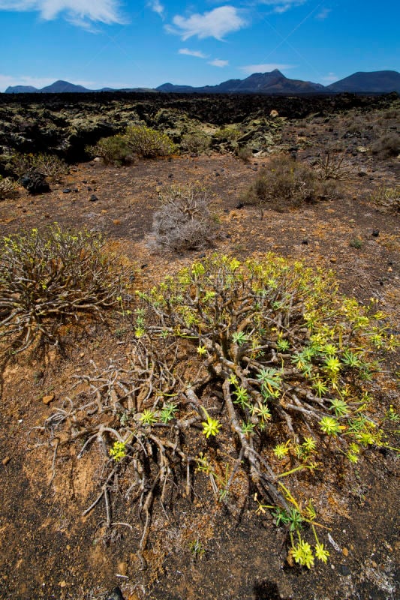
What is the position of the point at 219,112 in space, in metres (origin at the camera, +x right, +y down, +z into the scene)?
(1.17, -11.27, 17.00)

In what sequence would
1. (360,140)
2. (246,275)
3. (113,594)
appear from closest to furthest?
1. (113,594)
2. (246,275)
3. (360,140)

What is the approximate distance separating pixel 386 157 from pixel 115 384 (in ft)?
36.1

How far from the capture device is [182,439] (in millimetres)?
2258

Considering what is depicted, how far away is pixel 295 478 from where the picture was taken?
6.68 feet

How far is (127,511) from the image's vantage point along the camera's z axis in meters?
1.90

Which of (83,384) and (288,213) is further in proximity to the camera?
(288,213)

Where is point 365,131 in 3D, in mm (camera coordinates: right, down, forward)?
(7311, -7427, 12445)

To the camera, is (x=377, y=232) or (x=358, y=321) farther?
(x=377, y=232)

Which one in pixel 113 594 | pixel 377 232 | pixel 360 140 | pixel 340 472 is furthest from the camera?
pixel 360 140

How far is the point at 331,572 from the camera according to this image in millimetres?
1651

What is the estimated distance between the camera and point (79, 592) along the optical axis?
5.28 ft

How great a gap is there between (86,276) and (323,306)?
280 cm

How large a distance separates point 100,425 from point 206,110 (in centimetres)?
1987

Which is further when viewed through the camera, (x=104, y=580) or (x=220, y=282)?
(x=220, y=282)

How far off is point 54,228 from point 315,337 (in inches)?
209

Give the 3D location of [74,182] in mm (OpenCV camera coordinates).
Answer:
(-3572, -3348, 8047)

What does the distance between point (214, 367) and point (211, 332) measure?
0.98 feet

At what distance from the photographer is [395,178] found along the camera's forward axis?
7711 mm

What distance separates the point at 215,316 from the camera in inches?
95.2

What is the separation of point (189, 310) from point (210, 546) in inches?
70.0

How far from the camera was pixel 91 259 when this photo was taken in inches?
146

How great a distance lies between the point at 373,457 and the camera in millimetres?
2164
